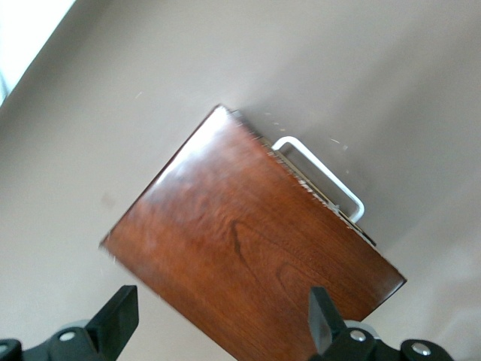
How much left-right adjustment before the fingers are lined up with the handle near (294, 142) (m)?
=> right by 0.111
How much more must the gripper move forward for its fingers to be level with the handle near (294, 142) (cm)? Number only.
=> 41.2
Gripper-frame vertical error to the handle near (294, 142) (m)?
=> up by 0.106
